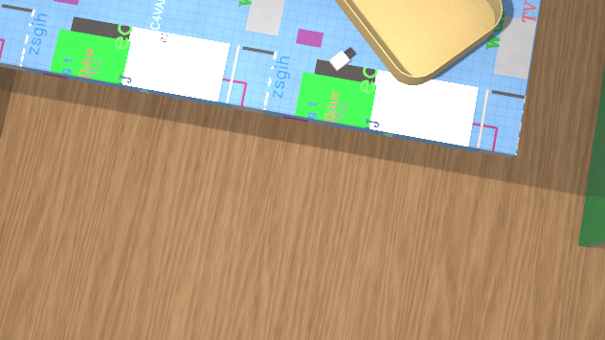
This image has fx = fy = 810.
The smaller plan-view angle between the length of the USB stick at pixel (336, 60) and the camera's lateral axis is 38 degrees.
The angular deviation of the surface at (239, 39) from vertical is 90 degrees.
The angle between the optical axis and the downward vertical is 9 degrees.
